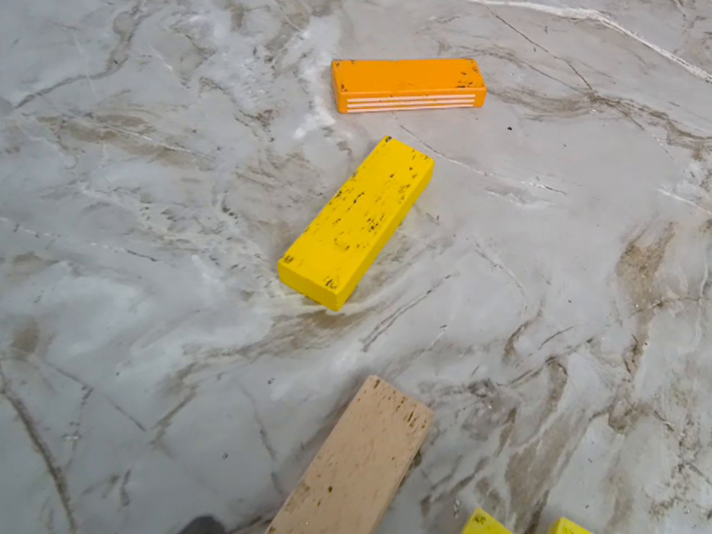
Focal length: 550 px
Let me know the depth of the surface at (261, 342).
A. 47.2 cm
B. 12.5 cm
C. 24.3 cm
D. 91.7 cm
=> C
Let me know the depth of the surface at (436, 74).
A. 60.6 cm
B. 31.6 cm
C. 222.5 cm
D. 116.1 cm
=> B
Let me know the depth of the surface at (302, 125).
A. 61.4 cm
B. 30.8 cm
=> B
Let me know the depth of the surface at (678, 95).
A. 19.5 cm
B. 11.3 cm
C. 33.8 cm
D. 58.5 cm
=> C
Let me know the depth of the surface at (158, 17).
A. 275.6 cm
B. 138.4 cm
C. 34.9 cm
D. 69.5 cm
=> C
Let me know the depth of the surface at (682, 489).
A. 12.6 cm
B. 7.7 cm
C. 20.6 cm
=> C
